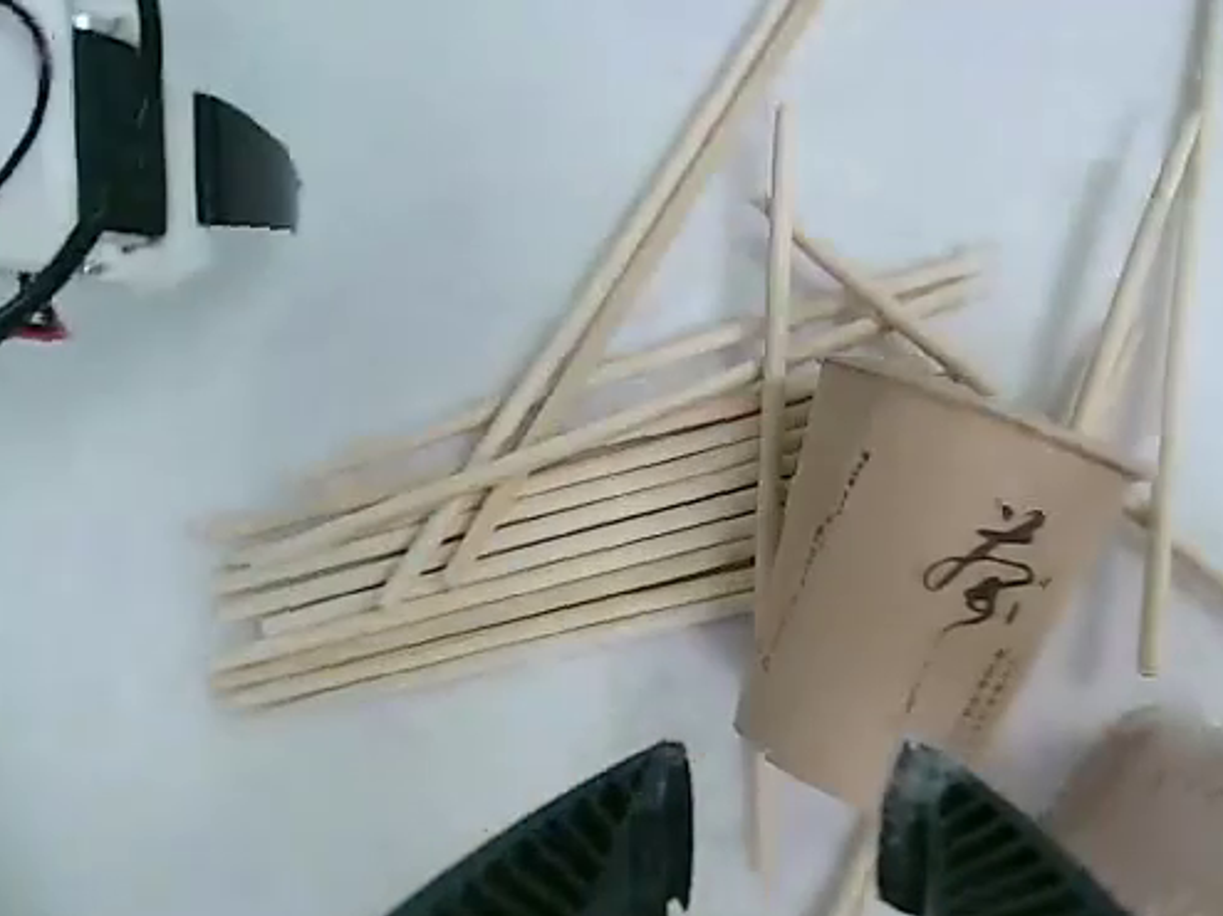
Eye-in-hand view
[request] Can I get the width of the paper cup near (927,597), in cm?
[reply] roughly 5.5 cm
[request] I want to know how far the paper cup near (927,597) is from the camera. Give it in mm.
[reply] The camera is 212 mm from the paper cup near (927,597).
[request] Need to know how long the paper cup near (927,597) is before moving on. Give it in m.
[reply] Maybe 0.081 m.
